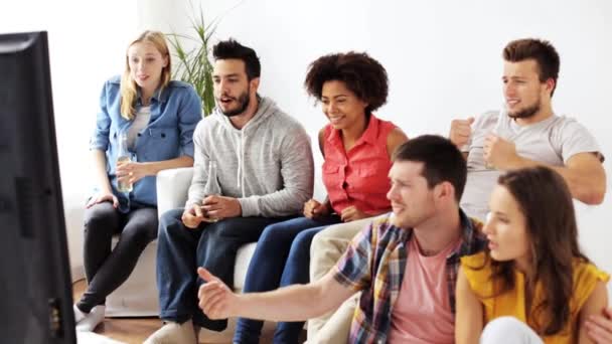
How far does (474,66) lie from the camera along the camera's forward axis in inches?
150

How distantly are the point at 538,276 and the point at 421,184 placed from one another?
34 centimetres

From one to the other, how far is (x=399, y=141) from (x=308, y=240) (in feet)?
1.55

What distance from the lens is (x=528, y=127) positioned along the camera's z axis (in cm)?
275

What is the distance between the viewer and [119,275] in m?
3.43

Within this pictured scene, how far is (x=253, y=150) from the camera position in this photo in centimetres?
330

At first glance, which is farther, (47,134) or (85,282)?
(85,282)

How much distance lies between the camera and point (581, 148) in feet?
8.59

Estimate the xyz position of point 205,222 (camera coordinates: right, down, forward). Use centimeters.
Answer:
(-38, 19, 332)

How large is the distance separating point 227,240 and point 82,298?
27.5 inches

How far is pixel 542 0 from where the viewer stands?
3.57m

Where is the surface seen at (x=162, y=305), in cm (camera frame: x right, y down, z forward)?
(-52, 49, 322)

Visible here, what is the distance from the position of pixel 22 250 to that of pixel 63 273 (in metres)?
0.06

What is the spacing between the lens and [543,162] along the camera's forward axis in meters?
2.70

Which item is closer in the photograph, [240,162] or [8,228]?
[8,228]

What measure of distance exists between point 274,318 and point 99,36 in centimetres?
266

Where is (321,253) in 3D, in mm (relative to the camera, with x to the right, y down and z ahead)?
(48, 252, 2725)

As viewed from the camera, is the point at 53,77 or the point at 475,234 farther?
the point at 53,77

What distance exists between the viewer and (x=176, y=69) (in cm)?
480

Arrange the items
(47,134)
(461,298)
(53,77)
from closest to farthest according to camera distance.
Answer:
(47,134)
(461,298)
(53,77)

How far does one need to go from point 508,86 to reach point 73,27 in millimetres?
2285

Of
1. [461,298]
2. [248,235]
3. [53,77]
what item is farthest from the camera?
[53,77]

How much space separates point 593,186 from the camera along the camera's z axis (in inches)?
102
